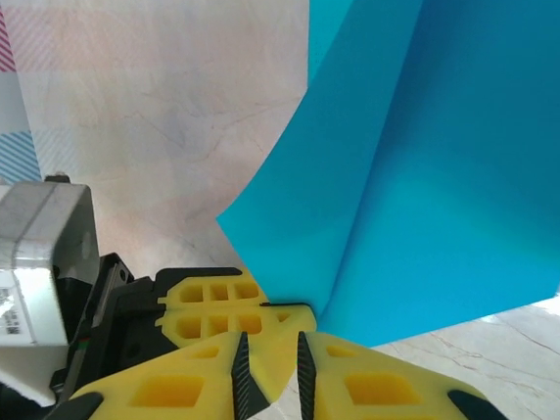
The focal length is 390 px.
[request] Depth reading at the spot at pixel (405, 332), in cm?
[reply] around 14.9 cm
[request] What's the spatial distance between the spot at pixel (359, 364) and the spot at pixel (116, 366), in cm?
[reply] around 11.0 cm
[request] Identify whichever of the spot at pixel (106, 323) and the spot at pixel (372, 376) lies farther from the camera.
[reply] the spot at pixel (106, 323)
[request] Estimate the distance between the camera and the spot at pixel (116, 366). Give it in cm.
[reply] around 14.4 cm
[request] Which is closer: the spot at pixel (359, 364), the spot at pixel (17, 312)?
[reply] the spot at pixel (359, 364)
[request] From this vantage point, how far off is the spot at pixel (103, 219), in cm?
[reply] around 39.3 cm
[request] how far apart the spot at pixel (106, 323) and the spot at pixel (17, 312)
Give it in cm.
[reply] around 5.0 cm
